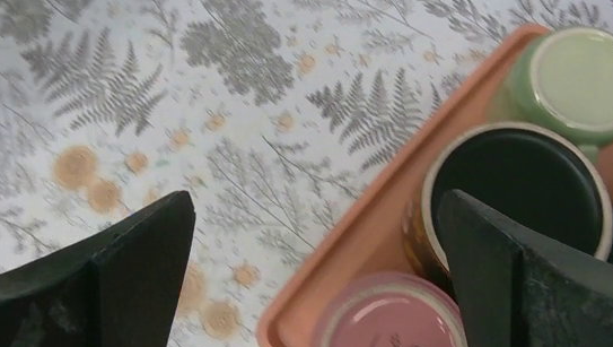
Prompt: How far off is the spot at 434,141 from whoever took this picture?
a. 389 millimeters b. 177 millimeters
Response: a

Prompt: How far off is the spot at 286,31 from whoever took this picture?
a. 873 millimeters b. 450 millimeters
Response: b

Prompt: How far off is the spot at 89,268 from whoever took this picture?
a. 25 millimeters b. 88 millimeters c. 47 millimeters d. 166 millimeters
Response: b

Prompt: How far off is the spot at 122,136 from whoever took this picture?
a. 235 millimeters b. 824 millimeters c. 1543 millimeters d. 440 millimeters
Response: d

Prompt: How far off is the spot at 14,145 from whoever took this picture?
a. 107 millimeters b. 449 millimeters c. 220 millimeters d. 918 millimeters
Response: b

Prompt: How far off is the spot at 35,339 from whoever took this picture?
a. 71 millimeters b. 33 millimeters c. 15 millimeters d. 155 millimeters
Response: a

